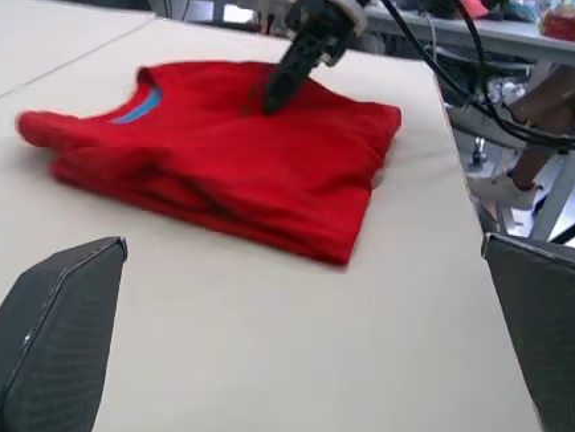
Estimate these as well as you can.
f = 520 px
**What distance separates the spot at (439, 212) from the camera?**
About 361 mm

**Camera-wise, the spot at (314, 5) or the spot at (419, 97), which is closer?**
The spot at (314, 5)

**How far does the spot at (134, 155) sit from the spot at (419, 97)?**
About 368 mm

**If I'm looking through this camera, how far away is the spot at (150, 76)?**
About 471 mm

